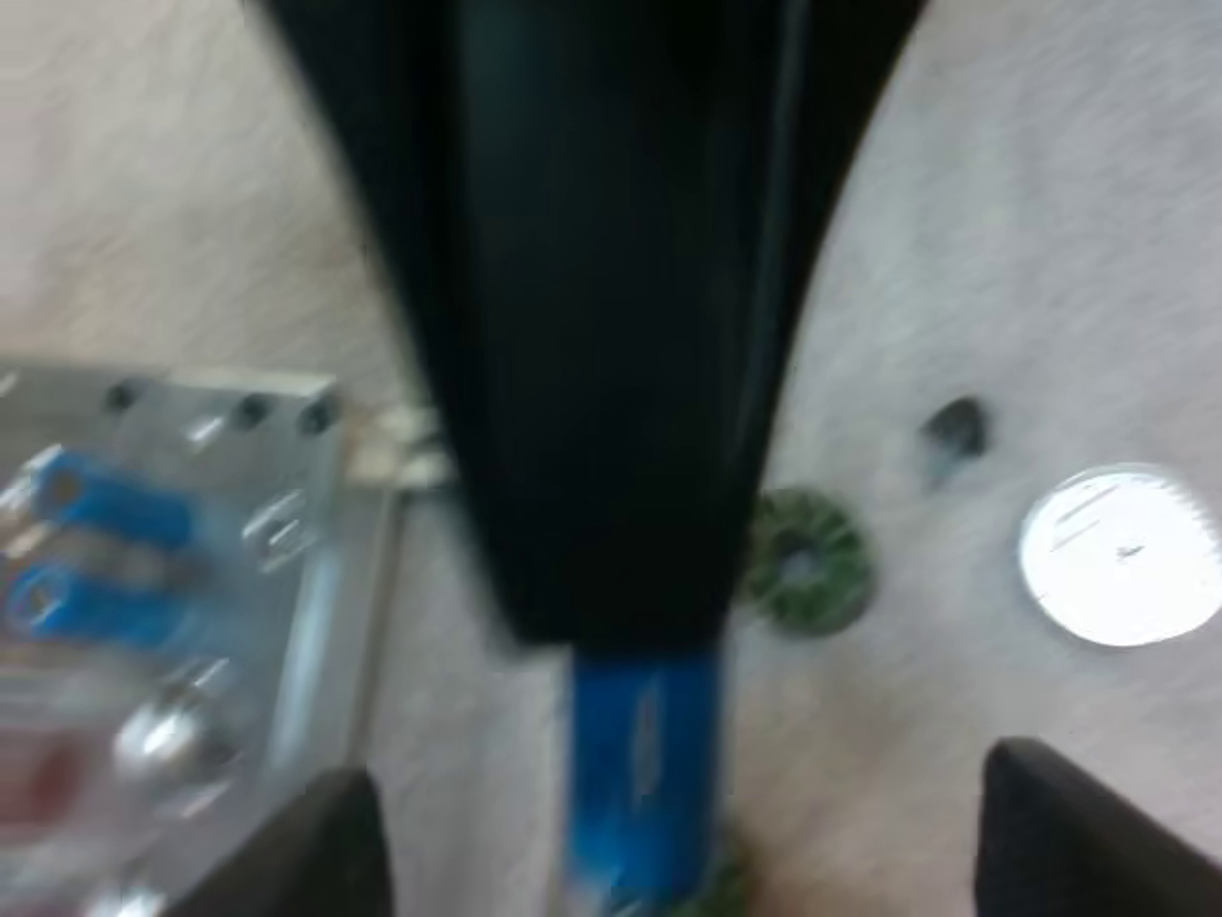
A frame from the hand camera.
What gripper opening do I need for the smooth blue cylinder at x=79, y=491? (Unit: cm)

1.6 centimeters

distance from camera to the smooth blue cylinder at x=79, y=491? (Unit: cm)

31.0 centimeters

